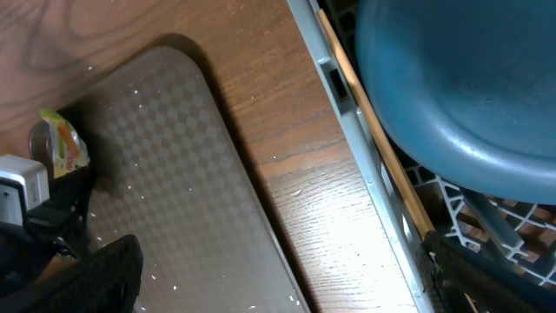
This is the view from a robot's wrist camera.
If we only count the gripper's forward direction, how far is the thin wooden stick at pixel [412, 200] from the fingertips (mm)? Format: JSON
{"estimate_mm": 90}
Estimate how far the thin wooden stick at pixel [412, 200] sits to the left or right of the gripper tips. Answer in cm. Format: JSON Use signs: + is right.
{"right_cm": 9.3}
